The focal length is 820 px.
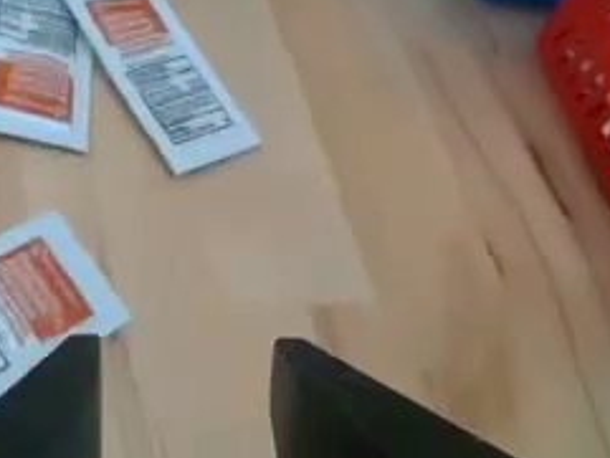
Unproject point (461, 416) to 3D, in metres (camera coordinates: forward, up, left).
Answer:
(0.215, -0.045, -0.036)

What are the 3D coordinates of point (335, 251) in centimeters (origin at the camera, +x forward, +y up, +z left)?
(22.0, -0.6, -0.7)

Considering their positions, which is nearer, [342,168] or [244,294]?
[244,294]

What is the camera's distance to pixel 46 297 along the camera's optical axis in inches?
6.79

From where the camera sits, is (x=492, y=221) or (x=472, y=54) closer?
(x=492, y=221)

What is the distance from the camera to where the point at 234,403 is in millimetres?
184

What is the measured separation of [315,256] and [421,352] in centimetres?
3.5

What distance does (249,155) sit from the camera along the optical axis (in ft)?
0.727

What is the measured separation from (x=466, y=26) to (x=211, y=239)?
141 mm

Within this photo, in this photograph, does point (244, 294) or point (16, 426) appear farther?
point (244, 294)

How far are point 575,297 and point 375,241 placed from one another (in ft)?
0.212

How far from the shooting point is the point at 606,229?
0.912ft

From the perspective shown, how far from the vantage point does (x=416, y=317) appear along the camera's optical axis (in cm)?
22.3

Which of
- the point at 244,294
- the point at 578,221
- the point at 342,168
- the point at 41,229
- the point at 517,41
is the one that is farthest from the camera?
the point at 517,41

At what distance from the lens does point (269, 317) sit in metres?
0.200

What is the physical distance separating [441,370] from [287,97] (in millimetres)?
85

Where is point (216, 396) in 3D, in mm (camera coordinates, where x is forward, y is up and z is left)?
(182, -37, 20)

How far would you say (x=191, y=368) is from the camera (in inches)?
7.19

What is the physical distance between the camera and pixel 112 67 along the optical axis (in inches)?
8.38

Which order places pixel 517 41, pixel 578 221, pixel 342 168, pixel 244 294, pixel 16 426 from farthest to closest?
1. pixel 517 41
2. pixel 578 221
3. pixel 342 168
4. pixel 244 294
5. pixel 16 426

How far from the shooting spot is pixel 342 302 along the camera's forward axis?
213 mm

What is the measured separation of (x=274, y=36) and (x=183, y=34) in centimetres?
3.1
